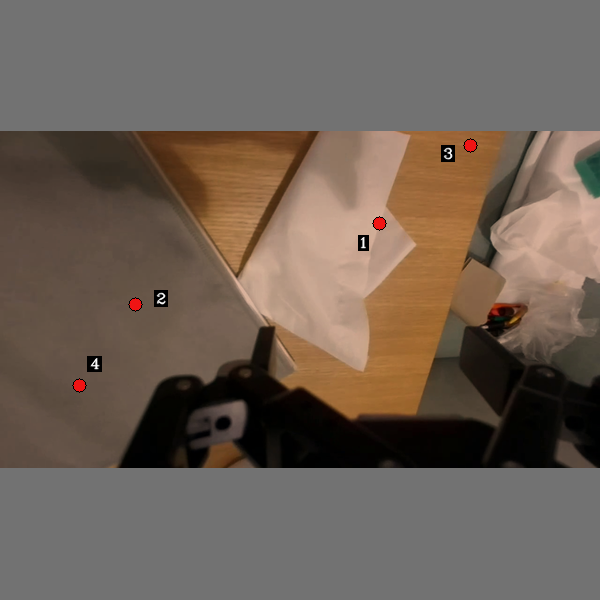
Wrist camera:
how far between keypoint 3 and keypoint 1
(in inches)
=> ~3.1 inches
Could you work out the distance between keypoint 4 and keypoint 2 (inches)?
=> ~3.0 inches
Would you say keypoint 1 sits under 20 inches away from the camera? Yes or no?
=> Yes
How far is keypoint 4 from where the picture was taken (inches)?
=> ~9.5 inches
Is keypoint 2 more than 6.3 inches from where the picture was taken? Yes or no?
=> Yes
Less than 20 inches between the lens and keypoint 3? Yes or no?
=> Yes
